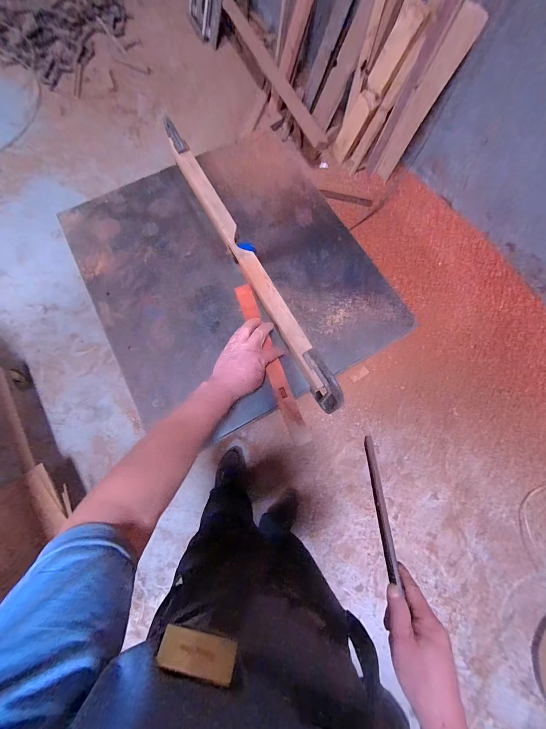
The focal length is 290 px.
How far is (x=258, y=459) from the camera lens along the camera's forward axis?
127.3 centimetres

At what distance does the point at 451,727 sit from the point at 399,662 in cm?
5.7

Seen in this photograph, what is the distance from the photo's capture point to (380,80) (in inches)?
51.01

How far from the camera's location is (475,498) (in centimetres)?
121.3

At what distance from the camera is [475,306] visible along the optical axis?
1394 mm

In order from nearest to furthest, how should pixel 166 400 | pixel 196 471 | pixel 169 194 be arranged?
pixel 166 400, pixel 169 194, pixel 196 471

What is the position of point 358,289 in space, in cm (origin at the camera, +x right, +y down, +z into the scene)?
(18.1, -15.9, 60.8)

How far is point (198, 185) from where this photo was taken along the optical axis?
2.088 feet

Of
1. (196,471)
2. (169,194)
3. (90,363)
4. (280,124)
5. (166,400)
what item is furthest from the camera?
(280,124)

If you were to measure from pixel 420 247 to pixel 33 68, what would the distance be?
2.524 m

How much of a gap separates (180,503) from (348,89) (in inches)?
82.23

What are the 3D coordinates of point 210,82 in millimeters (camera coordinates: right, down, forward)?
(-371, -1685, 1726)

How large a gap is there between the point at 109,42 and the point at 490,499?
326.4 cm

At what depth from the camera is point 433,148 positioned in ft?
4.458

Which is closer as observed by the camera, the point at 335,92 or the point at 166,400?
the point at 166,400

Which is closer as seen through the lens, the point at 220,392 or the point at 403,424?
the point at 220,392

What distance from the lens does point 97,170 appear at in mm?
1714

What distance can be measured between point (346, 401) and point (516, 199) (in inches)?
44.90

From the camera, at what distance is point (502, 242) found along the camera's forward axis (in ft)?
4.484

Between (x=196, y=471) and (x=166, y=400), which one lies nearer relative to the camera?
(x=166, y=400)

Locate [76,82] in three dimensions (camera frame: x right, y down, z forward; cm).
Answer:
(-119.2, -171.0, 175.4)

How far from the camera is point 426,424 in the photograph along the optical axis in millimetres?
1294

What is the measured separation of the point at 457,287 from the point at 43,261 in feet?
7.387
